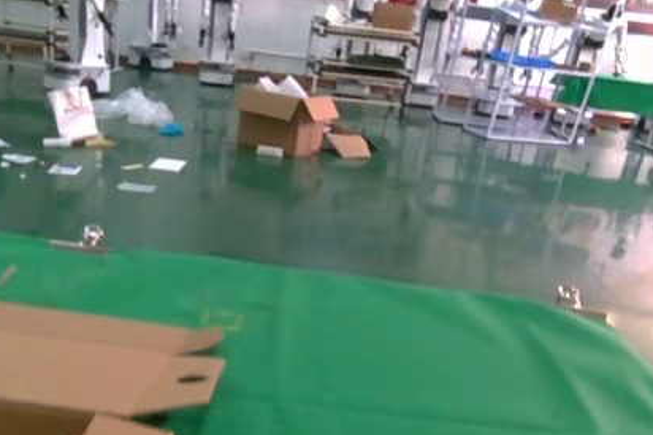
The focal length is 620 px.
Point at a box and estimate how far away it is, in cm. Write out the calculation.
Position in the image: (282, 121)
Edges: (240, 116), (323, 128)
Apparent size = sqrt((323 - 240)^2 + (128 - 116)^2) = 84 px
Actual size: about 56.8 cm
Distance = focal length * actual size / apparent size = 620 * 56.8 / 84 = 419.2 cm
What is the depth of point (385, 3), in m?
5.566
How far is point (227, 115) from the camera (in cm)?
499.8
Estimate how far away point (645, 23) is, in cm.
523.9
